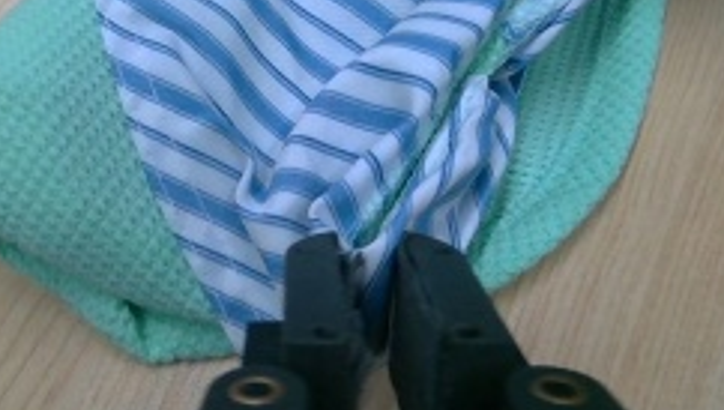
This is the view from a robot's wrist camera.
sensor-to-surface at (429, 37) distance: 5.0in
the folded green waffle towel at (25, 163) vs the surface at (426, 285) farther: The folded green waffle towel at (25, 163)
Distance (the surface at (686, 255), the surface at (384, 49)): 2.8in
